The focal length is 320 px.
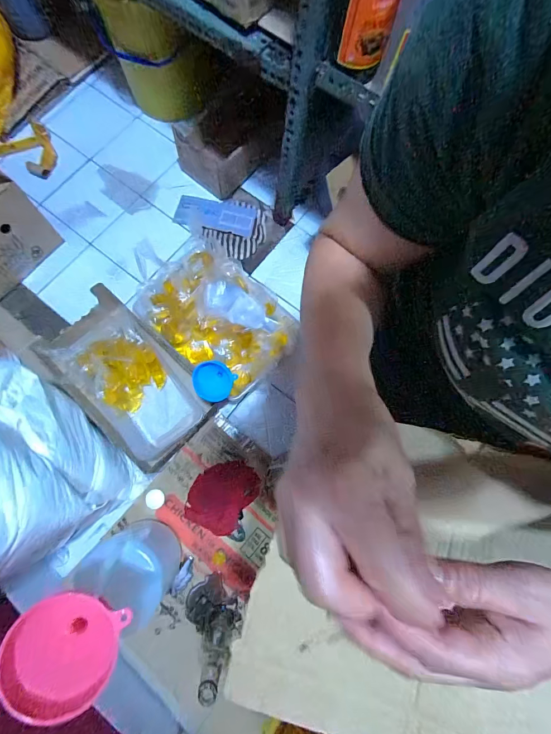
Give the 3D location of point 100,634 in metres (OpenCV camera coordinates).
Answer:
(-0.226, 0.345, 0.388)

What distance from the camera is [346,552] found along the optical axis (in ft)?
0.465

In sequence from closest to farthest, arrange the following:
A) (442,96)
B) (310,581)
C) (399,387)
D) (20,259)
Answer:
(310,581)
(442,96)
(399,387)
(20,259)

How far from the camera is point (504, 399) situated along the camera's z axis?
227mm

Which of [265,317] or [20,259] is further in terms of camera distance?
[20,259]

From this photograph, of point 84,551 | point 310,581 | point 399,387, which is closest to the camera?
point 310,581

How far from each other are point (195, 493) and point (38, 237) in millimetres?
745

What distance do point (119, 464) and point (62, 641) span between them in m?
0.352

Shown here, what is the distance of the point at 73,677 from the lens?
0.344 m

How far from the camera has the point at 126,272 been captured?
838 millimetres

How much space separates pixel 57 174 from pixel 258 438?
93.4cm

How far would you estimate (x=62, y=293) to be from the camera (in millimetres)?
823

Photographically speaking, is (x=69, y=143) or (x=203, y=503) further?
(x=69, y=143)

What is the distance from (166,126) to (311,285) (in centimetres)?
99.6

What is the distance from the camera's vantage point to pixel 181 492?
2.315 ft

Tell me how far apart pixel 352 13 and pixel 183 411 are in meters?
0.727

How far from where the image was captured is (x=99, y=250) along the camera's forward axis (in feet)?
2.818

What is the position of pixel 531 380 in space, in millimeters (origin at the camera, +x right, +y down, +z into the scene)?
(153, 9, 208)

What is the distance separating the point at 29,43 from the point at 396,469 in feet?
4.865

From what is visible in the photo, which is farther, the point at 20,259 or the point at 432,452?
the point at 20,259

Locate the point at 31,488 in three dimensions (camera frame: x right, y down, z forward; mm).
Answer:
(-351, 175, 433)

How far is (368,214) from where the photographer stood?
27.5cm

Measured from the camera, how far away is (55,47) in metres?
0.961
